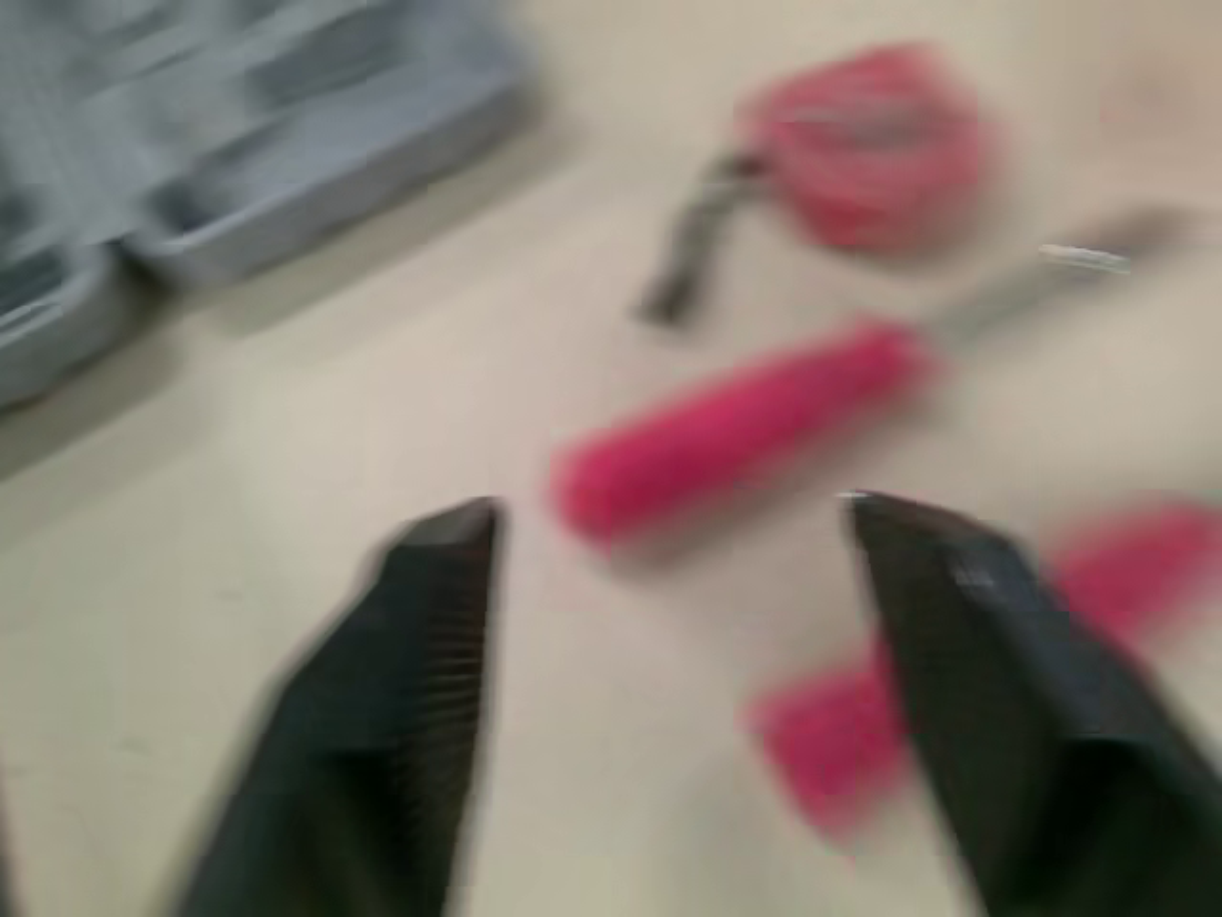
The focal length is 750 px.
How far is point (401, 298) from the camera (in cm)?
19.6
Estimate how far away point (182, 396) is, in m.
0.187
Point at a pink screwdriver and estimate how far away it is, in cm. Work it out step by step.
Pixel: (745, 430)
Edges: (853, 329), (887, 406)
Span in pixels = √((887 − 853)² + (406 − 329)²) = 84 px
Real span ≈ 1.9 cm
Depth = focal length × real span ÷ span in pixels = 750 × 1.9 ÷ 84 = 17.0 cm
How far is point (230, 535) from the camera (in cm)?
16.8
